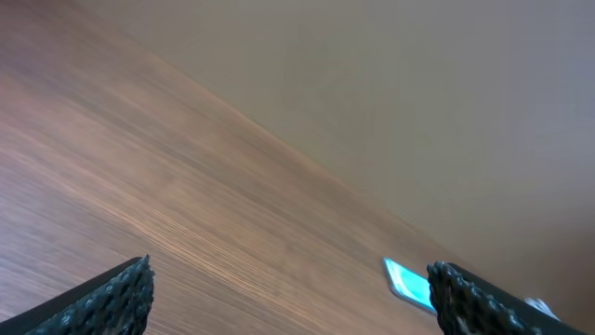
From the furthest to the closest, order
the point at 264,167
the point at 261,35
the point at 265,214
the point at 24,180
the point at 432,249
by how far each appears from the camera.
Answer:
the point at 432,249 → the point at 261,35 → the point at 264,167 → the point at 265,214 → the point at 24,180

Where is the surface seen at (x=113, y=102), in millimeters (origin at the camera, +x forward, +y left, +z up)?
(391, 242, 86)

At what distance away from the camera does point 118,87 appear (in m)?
0.421

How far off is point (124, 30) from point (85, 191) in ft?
1.356

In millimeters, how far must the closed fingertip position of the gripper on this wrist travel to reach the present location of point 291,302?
250

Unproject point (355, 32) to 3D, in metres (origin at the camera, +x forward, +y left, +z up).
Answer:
(0.525, -0.100, 0.238)

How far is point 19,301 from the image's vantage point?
0.190 m

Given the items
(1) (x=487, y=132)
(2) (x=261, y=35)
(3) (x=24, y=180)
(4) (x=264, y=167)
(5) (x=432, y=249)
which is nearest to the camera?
(3) (x=24, y=180)

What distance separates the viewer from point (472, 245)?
2.323ft

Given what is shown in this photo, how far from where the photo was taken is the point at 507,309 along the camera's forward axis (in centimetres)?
6.6

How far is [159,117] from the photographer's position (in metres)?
0.428

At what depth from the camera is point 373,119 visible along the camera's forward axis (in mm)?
591

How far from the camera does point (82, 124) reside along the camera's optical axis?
0.331 m

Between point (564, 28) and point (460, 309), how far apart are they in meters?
0.638

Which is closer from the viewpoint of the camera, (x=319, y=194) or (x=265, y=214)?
(x=265, y=214)

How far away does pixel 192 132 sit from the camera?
45.0 cm

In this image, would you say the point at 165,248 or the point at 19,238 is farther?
the point at 165,248

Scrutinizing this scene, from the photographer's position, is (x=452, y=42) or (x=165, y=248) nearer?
(x=165, y=248)

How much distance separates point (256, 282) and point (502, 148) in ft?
1.829

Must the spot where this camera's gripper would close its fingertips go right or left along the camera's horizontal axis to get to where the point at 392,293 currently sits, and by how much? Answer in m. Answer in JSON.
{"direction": "right", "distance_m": 0.141}

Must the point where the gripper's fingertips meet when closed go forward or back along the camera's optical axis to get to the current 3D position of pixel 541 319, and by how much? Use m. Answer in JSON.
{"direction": "back", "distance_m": 0.034}

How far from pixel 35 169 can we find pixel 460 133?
0.644 m

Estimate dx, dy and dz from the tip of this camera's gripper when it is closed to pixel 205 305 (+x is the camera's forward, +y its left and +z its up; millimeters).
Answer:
(166, 80, -86)

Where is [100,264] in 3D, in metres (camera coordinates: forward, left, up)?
(0.234, 0.155, -0.076)

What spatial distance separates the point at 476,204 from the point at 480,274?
206 millimetres

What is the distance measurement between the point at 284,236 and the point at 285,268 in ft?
0.169

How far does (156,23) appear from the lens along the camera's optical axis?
1.783ft
